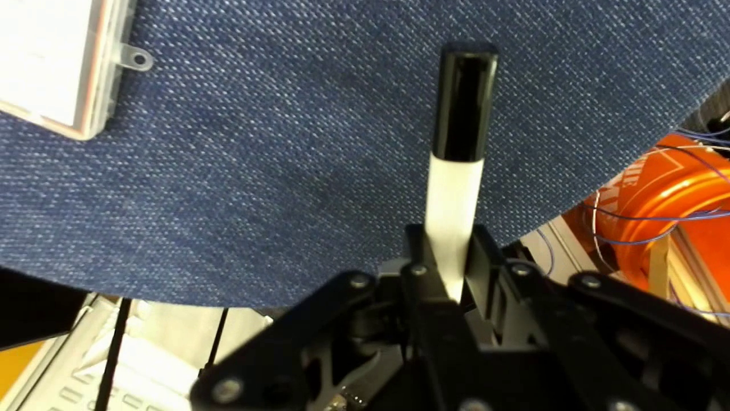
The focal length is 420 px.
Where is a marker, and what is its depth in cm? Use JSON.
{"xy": [467, 70], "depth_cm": 12.9}
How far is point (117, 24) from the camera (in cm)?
18.0
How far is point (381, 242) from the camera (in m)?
0.276
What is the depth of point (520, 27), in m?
0.201
